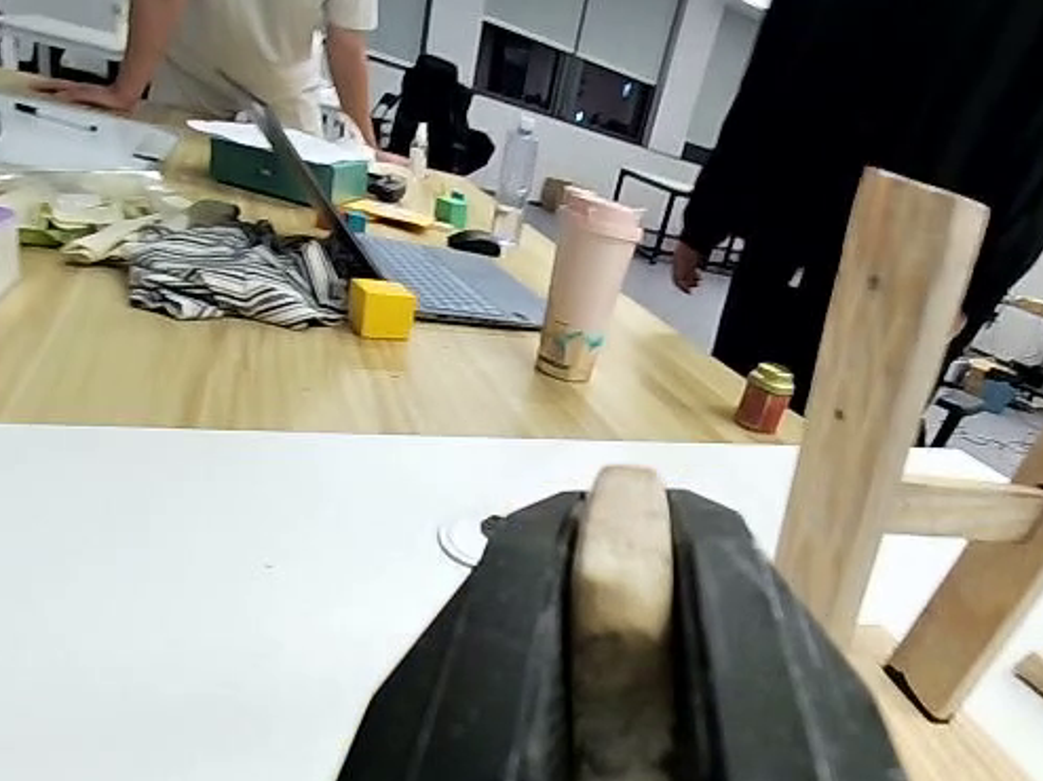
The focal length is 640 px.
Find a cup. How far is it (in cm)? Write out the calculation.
Position in the image: (585, 281)
Endpoints: (549, 376), (607, 200)
Apparent size = sqrt((607 - 549)**2 + (376 - 200)**2) = 185 px
Real size ~ 18.3 cm
Depth = focal length * real size / apparent size = 640 * 18.3 / 185 = 63.3 cm
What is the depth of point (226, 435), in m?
0.393
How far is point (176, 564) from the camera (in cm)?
30.2
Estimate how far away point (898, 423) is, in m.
0.217
